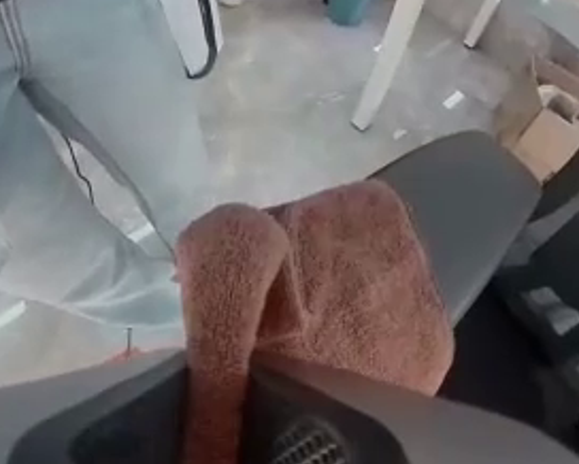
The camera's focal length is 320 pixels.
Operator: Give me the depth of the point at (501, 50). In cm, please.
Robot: Its depth is about 147.5 cm.
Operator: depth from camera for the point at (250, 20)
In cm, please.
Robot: The point at (250, 20) sits about 136.6 cm away.
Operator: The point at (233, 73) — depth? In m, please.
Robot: Close to 1.212 m.
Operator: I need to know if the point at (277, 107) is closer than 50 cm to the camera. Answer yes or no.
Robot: no
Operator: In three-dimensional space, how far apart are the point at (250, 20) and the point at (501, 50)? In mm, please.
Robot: ~1360 mm
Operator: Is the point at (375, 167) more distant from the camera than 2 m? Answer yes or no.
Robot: no
